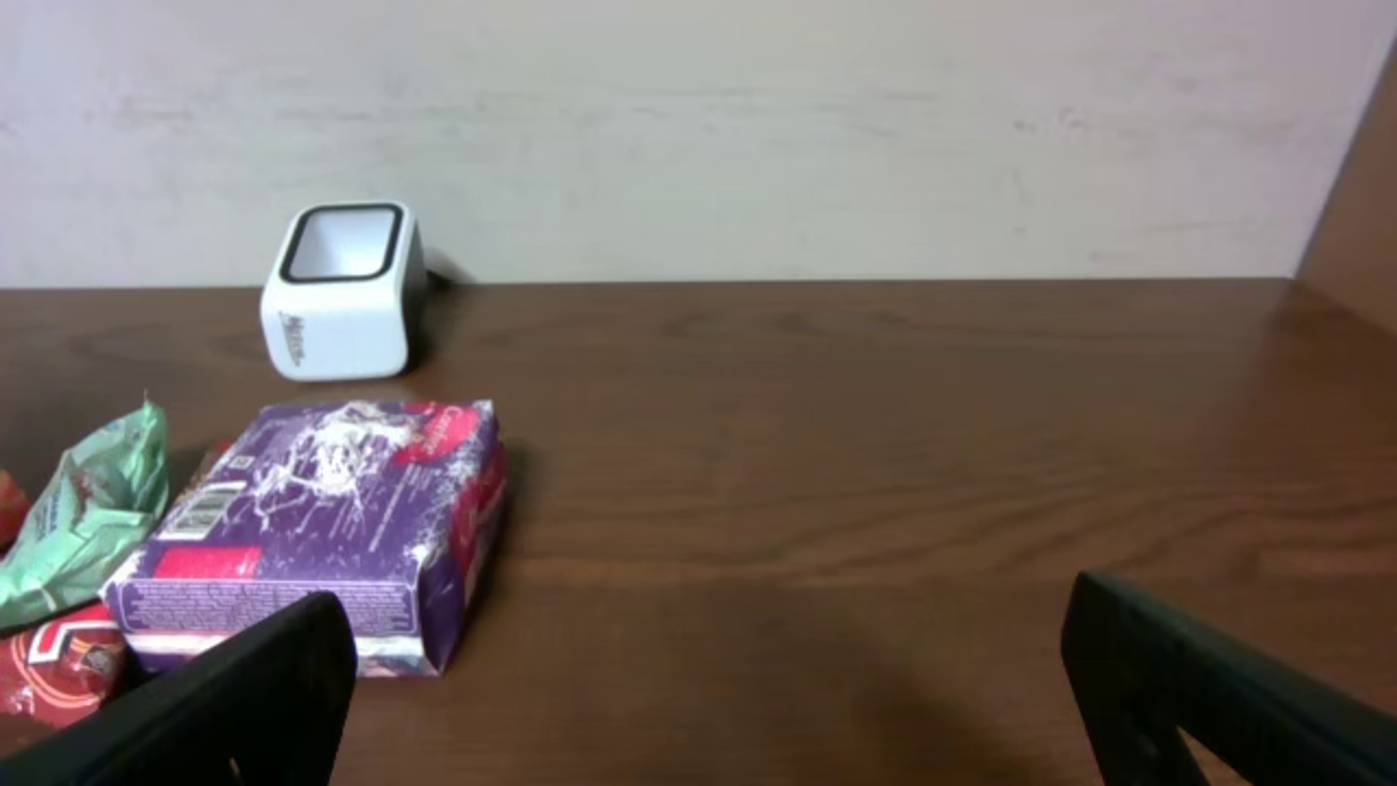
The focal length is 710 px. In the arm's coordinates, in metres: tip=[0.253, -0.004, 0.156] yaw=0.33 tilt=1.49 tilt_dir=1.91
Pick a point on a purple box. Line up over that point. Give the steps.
Purple box: pixel (341, 505)
Going straight down, the gripper lands: below the picture
Gap right in the picture ≈ -0.139 m
Gap up in the picture ≈ 0.151 m
Picture right, in the arm's axes = (cos(yaw), sin(yaw)) = (cos(0.33), sin(0.33)) = (0.946, 0.324)
Picture up, in the arm's axes = (-sin(yaw), cos(yaw)) = (-0.324, 0.946)
Move = gap right × picture right + gap up × picture up = -0.139 × (0.946, 0.324) + 0.151 × (-0.324, 0.946) = (-0.180, 0.098) m
Goal = tip + move = (0.253, -0.004) + (-0.180, 0.098) = (0.073, 0.094) m
Distance to move = √((-0.180)² + 0.098²) = 0.205 m
Lined up to begin with (within 0.02 m)? 0.205 ≥ 0.02, so no
